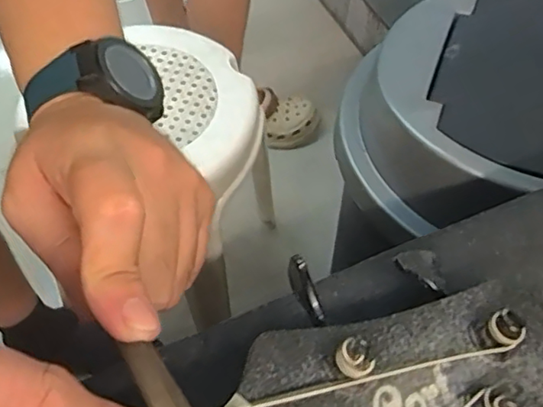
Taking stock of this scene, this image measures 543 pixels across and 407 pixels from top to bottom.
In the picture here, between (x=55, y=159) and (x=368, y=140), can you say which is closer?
(x=55, y=159)

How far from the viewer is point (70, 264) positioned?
22.6cm

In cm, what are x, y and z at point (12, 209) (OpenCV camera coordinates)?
(-10.9, 0.3, 23.7)

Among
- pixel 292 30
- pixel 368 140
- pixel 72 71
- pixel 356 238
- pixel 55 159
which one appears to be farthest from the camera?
pixel 292 30

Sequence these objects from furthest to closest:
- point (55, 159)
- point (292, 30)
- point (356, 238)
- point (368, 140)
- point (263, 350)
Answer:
1. point (292, 30)
2. point (356, 238)
3. point (368, 140)
4. point (55, 159)
5. point (263, 350)

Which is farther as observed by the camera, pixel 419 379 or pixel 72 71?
pixel 72 71

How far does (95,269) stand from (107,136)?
5.9cm

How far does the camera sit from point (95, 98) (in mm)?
287

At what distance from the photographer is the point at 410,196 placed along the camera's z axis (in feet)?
1.929

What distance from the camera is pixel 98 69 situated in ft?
0.952

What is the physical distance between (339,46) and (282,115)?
1.324 ft

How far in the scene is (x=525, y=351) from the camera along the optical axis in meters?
0.214

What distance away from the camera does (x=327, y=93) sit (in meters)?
1.589

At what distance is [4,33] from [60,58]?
0.052 m

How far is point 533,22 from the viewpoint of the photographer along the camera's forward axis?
0.632 metres

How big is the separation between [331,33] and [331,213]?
547 millimetres

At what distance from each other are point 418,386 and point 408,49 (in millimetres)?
499

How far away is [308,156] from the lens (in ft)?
4.512

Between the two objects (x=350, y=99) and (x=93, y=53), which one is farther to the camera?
(x=350, y=99)

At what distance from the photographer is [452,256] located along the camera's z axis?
0.896ft

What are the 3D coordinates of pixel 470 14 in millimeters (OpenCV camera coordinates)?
(225, -214, 653)

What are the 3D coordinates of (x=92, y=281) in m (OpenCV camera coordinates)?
(-0.060, 0.026, 0.191)
